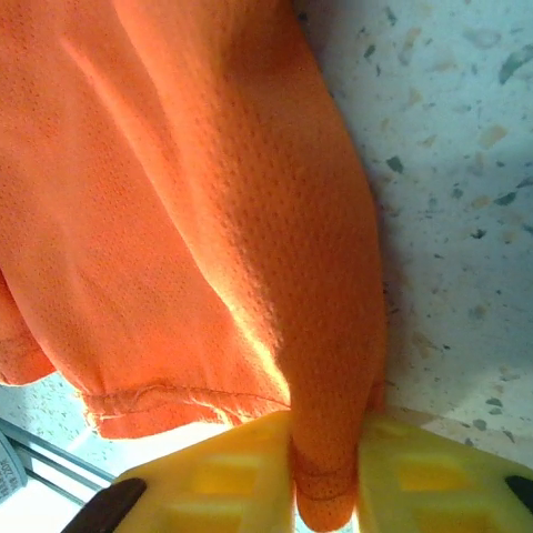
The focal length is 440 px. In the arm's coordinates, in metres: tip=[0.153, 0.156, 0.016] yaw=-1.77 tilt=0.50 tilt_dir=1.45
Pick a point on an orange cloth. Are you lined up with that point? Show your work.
Orange cloth: at (170, 247)
Where the gripper would land: (322, 432)
Offset right in the picture ≈ -0.040 m
Offset up in the picture ≈ 0.033 m
Picture right, in the arm's axes = (cos(yaw), sin(yaw)) = (cos(-1.77), sin(-1.77)) = (-0.198, -0.980)
Picture up, in the arm's axes = (-sin(yaw), cos(yaw)) = (0.980, -0.198)
Move = offset right × picture right + offset up × picture up = -0.040 × (-0.198, -0.980) + 0.033 × (0.980, -0.198) = (0.040, 0.033) m
Goal = tip + move = (0.153, 0.156) + (0.040, 0.033) = (0.193, 0.189) m
Distance to move = √(0.040² + 0.033²) = 0.052 m
Lined up (within 0.02 m)? 0.052 ≥ 0.02, so no
